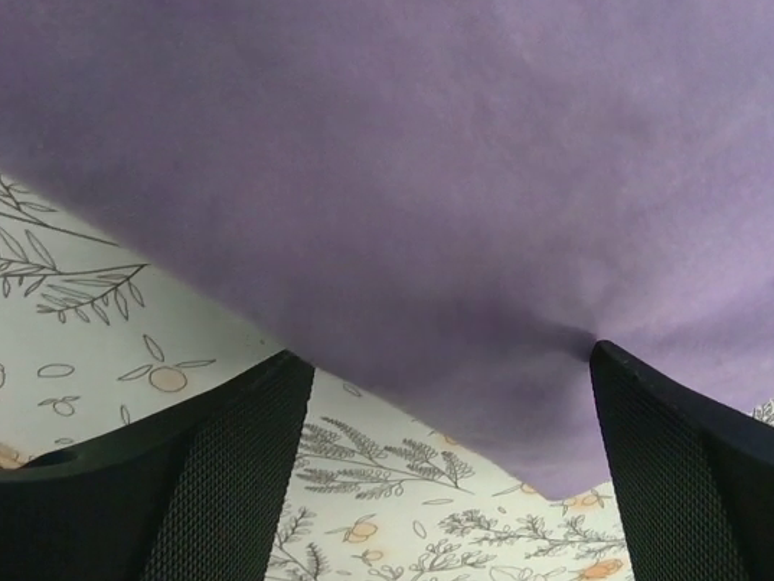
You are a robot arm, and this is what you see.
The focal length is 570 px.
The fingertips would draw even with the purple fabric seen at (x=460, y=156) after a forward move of 14 millimetres.
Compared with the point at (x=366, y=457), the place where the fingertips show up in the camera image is higher.
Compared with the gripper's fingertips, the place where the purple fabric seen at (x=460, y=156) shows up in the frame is higher.
